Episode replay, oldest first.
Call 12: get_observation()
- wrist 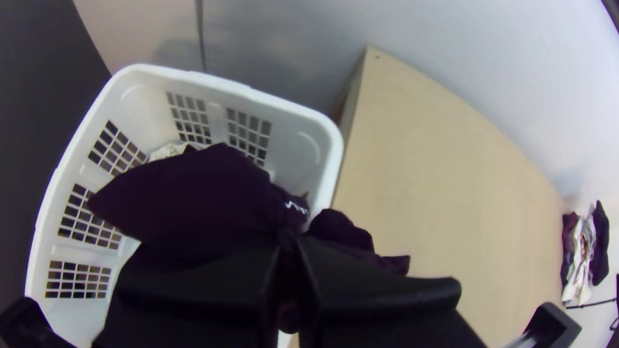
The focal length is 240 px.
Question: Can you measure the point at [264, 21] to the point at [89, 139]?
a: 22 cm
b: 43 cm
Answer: b

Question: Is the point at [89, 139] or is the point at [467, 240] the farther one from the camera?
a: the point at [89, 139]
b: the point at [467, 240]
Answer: b

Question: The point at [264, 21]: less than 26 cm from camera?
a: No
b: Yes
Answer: a

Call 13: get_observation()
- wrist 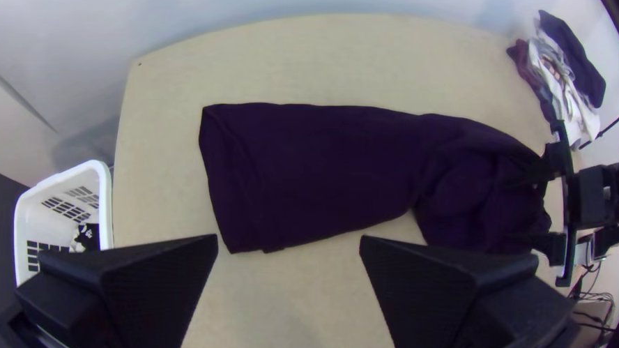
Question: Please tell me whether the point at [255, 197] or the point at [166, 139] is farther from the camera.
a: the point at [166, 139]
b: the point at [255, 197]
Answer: a

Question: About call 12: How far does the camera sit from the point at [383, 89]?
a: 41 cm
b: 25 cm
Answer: a

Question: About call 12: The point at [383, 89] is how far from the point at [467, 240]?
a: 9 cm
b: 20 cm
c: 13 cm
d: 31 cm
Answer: d

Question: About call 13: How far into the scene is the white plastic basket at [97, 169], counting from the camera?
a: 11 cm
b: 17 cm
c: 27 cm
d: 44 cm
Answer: c

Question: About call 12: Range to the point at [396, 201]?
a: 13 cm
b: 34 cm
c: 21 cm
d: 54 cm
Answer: b

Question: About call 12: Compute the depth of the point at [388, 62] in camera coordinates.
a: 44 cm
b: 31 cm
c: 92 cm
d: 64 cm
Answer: a

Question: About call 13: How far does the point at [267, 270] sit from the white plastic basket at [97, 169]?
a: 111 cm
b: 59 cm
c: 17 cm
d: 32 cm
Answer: d

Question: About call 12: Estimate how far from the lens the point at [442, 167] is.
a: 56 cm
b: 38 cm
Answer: b

